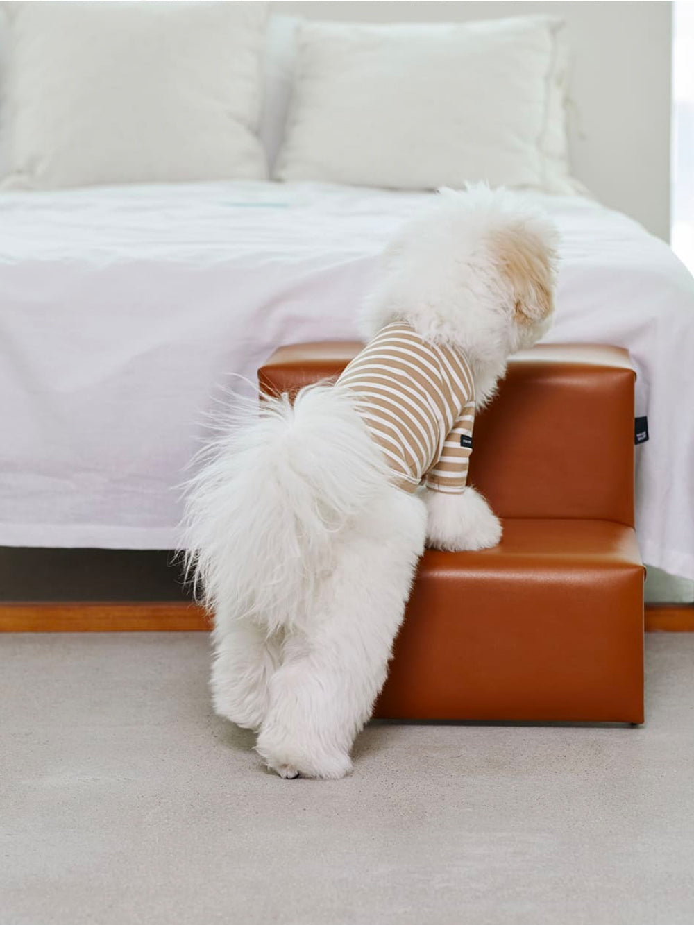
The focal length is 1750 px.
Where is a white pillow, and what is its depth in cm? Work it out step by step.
Pixel: (430, 105)
Endpoints: (291, 107), (561, 102)
Size in pixels = sqrt((561 - 291)^2 + (107 - 102)^2) = 270 px
Actual size: about 51.5 cm
Depth = focal length * actual size / size in pixels = 1750 * 51.5 / 270 = 333.8 cm
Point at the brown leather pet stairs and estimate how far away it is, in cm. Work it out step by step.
Pixel: (543, 558)
Endpoints: (526, 353), (529, 719)
Size in pixels = sqrt((529 - 526)^2 + (719 - 353)^2) = 366 px
Actual size: about 41.5 cm
Depth = focal length * actual size / size in pixels = 1750 * 41.5 / 366 = 198.4 cm
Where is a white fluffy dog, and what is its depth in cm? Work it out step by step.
Pixel: (357, 477)
Endpoints: (246, 722), (505, 191)
Size in pixels = sqrt((505 - 246)^2 + (722 - 191)^2) = 591 px
Actual size: about 62.9 cm
Depth = focal length * actual size / size in pixels = 1750 * 62.9 / 591 = 186.3 cm
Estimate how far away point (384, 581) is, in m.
1.844
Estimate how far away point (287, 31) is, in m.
3.655
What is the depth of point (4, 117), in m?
3.428
